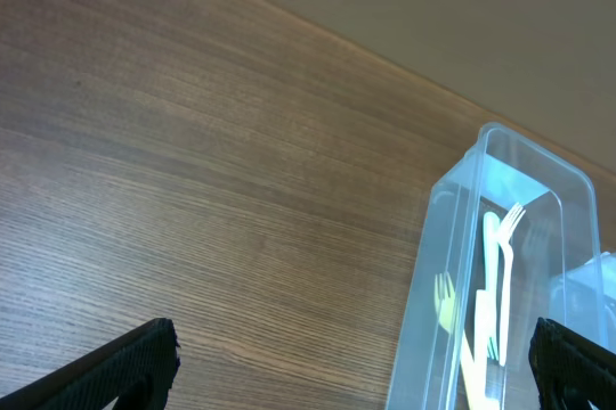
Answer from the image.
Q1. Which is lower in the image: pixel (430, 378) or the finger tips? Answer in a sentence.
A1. In the image, pixel (430, 378) appears lower than the finger tips.

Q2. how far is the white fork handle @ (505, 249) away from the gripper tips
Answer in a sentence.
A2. That's about 0.344m.

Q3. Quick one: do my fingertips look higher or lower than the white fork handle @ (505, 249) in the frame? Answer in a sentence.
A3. In the frame, the fingertips appear lower than the white fork handle @ (505, 249).

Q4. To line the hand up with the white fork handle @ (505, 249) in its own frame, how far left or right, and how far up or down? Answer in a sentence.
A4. Go 0.162m right and 0.145m down.

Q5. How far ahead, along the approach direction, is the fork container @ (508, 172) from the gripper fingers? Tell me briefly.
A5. 0.279m or so.

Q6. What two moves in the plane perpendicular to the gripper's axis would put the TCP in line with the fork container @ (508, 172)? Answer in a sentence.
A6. It's 0.154m right and 0.061m down.

